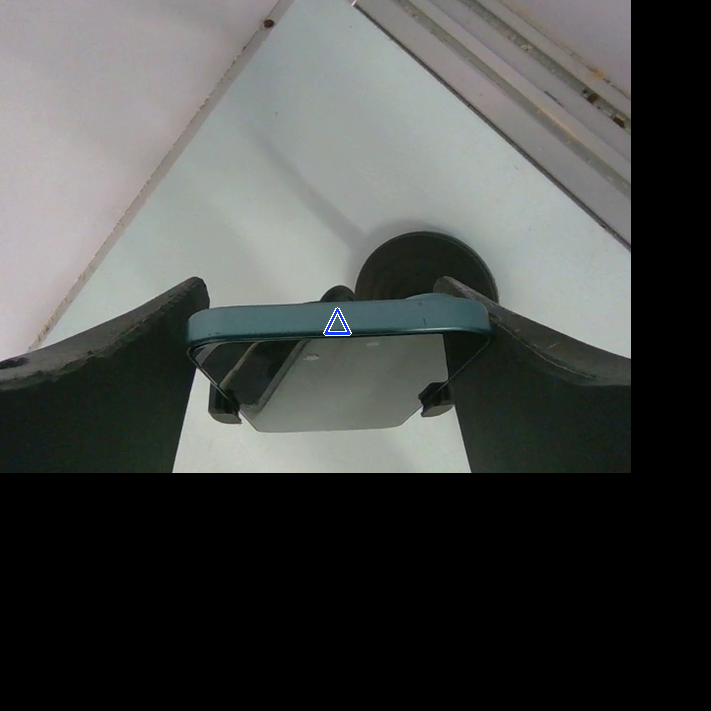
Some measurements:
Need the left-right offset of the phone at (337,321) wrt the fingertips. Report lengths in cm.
0.5 cm right.
